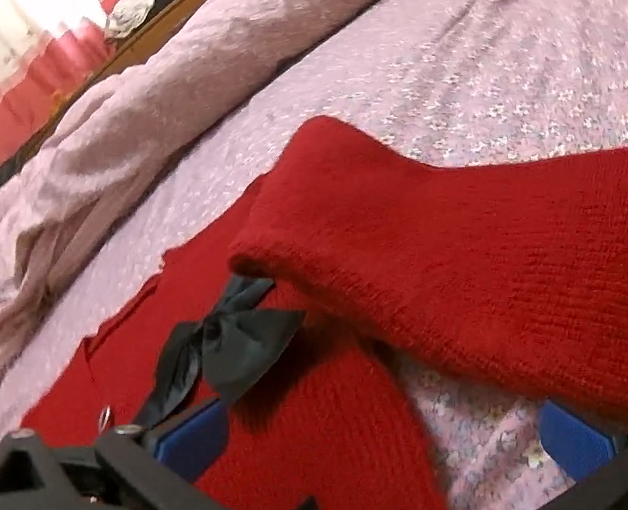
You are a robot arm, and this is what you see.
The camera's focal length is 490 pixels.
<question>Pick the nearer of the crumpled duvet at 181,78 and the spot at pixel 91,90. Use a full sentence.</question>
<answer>Checking the crumpled duvet at 181,78 against the spot at pixel 91,90, the one with less depth is the crumpled duvet at 181,78.</answer>
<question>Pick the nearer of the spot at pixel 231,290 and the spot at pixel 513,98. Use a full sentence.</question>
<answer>Checking the spot at pixel 231,290 against the spot at pixel 513,98, the one with less depth is the spot at pixel 513,98.</answer>
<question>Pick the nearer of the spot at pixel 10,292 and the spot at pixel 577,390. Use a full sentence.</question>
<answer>Checking the spot at pixel 10,292 against the spot at pixel 577,390, the one with less depth is the spot at pixel 577,390.</answer>
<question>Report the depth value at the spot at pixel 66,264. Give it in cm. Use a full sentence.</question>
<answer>The distance between the lens and the spot at pixel 66,264 is 74.0 centimeters.</answer>
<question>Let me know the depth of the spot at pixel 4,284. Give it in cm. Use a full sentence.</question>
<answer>By my estimate, the spot at pixel 4,284 is 73.9 centimeters from the camera.</answer>
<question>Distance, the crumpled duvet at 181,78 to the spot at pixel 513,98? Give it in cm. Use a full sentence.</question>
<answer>The crumpled duvet at 181,78 and the spot at pixel 513,98 sit about 55.1 centimeters from each other.</answer>
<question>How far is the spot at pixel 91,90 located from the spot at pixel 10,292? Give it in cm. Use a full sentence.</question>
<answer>The distance of the spot at pixel 91,90 from the spot at pixel 10,292 is about 64.7 centimeters.</answer>
